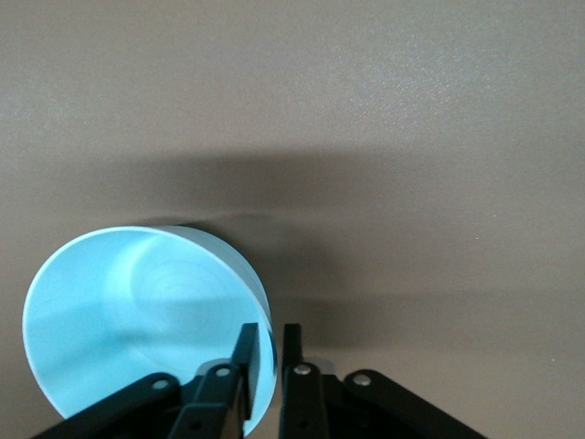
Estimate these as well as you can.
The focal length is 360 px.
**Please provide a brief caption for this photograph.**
Robotic gripper at a light blue container

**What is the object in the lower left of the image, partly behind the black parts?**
It is a light blue, round, open container resembling a cup or bowl.

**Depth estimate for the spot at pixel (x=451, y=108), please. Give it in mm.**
approximately 163 millimetres

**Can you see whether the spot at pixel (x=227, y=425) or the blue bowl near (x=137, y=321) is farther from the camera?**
the blue bowl near (x=137, y=321)

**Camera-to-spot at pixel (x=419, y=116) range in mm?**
approximately 166 millimetres

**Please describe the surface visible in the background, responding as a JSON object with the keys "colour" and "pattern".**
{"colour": "greyish beige", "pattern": "plain"}

